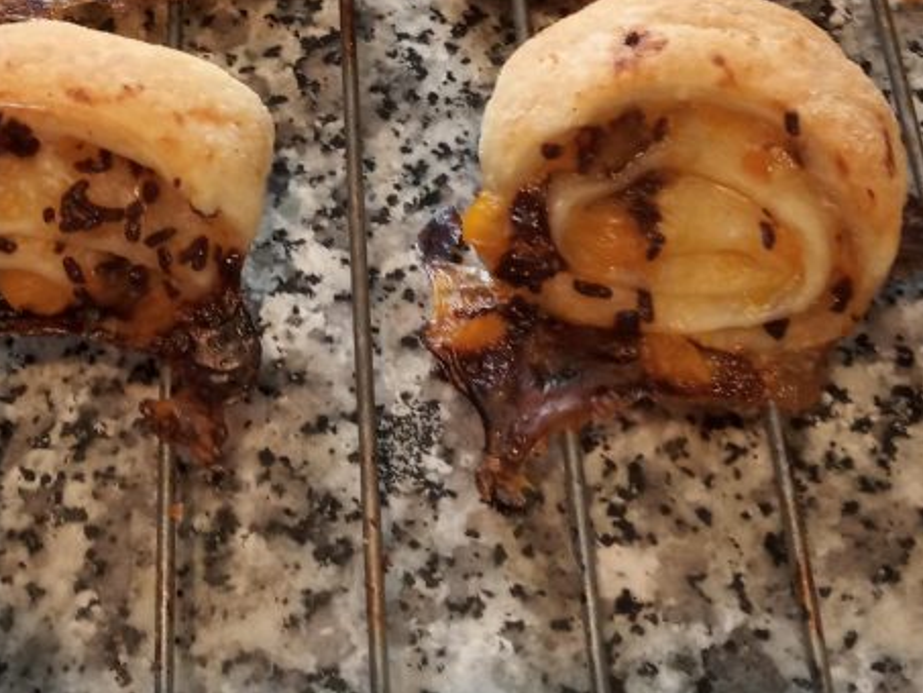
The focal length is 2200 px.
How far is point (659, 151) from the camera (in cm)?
40.7
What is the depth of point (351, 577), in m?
0.39
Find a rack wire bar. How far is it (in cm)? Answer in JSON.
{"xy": [907, 133], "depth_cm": 42.9}
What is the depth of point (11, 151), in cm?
40.7
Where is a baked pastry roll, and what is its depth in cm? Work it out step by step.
Pixel: (665, 217)
Endpoints: (469, 396), (844, 58)
Size in pixels = sqrt((844 - 469)**2 + (396 - 58)**2) = 505 px
Real size ~ 9.3 cm
Depth = focal length * real size / size in pixels = 2200 * 9.3 / 505 = 40.5 cm
